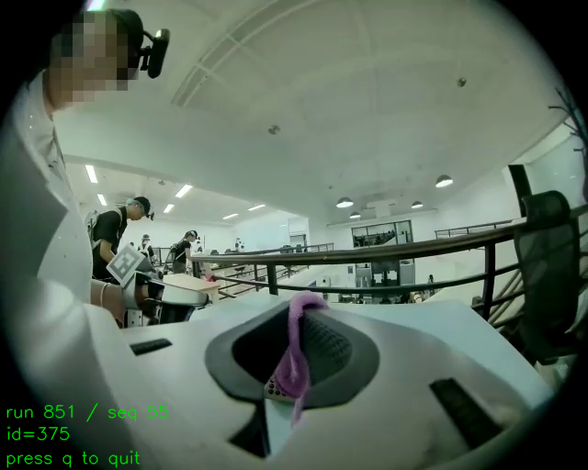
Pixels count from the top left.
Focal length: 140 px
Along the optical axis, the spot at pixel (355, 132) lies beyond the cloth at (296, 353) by 2.60 m.
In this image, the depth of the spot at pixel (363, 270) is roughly 6.79 m.
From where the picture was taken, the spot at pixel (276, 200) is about 3.62 m away.
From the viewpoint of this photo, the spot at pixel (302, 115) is 2.33 m away.
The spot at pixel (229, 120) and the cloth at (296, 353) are 3.48 m apart.
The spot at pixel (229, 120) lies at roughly 2.26 m from the camera.
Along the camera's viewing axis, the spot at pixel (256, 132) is 2.65 m out.
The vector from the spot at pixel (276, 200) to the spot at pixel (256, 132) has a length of 1.73 m.
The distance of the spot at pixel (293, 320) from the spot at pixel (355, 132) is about 3.78 m.
